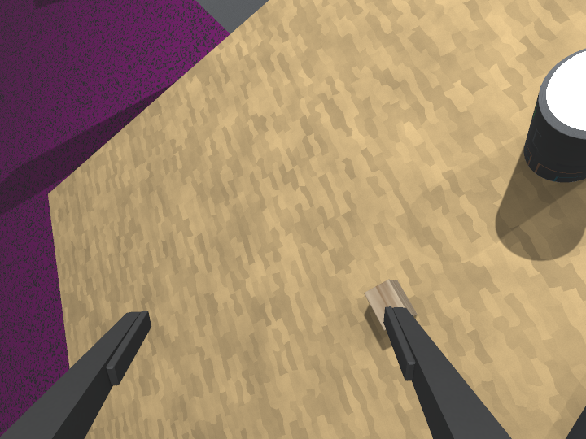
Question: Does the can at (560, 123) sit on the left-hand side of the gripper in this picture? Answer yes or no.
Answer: no

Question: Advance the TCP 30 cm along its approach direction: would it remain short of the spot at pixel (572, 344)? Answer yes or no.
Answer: no

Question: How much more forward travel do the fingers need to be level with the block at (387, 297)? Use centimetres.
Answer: 19.6 cm along the approach axis.

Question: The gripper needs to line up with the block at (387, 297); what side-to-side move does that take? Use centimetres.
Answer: 10.4 cm to the right.

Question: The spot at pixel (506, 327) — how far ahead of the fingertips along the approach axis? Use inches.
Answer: 6.8 in in the pointing direction.

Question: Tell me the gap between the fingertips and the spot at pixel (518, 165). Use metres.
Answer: Around 0.339 m to the spot at pixel (518, 165).

